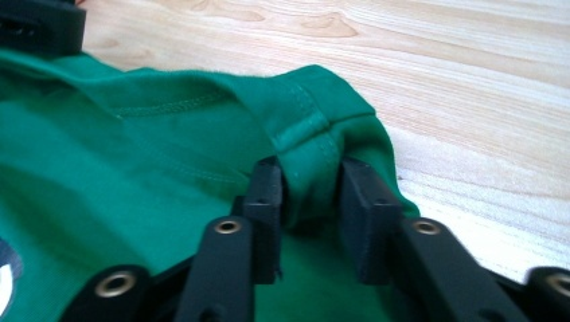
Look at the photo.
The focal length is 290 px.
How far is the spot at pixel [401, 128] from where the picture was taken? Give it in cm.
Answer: Roughly 14.4 centimeters.
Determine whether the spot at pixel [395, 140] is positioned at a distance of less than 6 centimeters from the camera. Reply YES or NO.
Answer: NO.
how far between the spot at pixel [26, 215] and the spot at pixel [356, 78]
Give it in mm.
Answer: Roughly 176 millimeters.
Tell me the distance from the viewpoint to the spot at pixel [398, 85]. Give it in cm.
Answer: Roughly 15.8 centimeters.
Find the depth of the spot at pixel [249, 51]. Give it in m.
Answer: Roughly 0.190 meters.
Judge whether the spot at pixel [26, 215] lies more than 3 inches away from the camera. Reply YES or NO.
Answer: YES.
